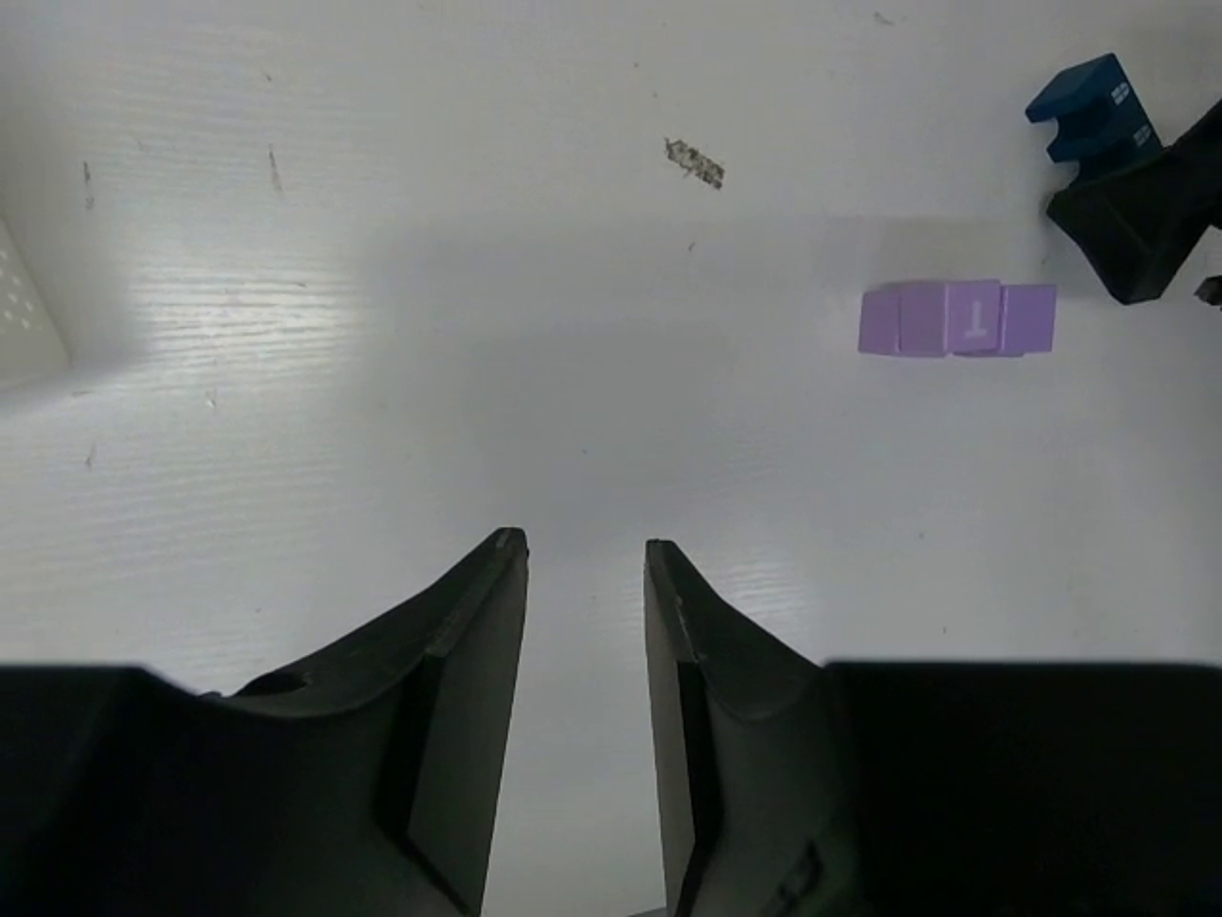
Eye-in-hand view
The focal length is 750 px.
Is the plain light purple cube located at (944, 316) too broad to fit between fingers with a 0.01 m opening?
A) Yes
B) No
A
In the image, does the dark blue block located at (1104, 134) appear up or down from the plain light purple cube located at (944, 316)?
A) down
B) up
B
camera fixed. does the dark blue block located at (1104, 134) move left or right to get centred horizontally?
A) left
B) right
A
